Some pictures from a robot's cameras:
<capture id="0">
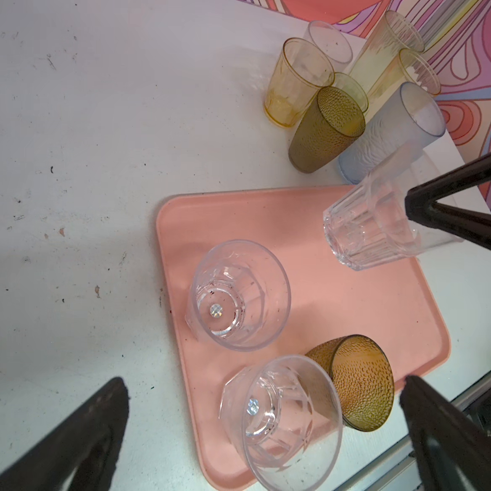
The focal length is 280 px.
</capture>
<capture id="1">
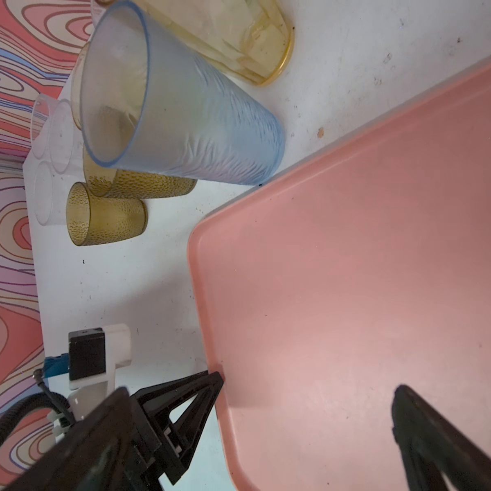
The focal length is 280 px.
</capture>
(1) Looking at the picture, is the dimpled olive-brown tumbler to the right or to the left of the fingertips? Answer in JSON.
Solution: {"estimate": "left"}
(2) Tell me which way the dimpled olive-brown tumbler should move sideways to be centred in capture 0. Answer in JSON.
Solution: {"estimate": "left"}
